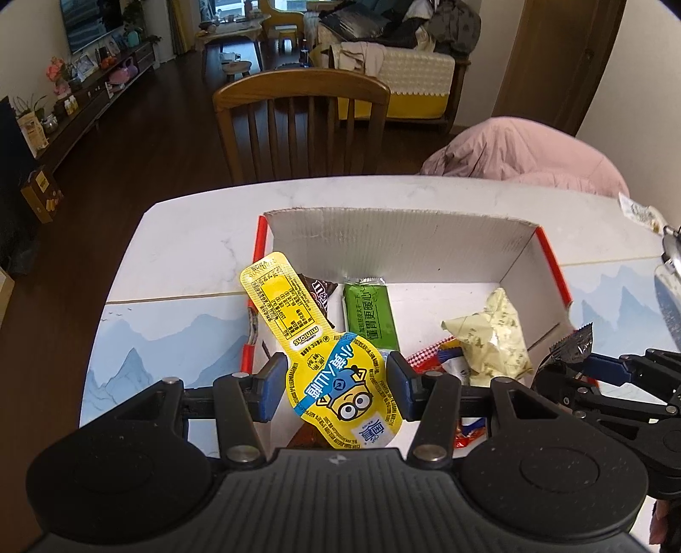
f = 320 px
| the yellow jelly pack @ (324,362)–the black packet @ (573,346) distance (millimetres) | 173 |
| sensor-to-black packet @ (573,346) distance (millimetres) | 175 |
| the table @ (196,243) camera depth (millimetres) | 390 |
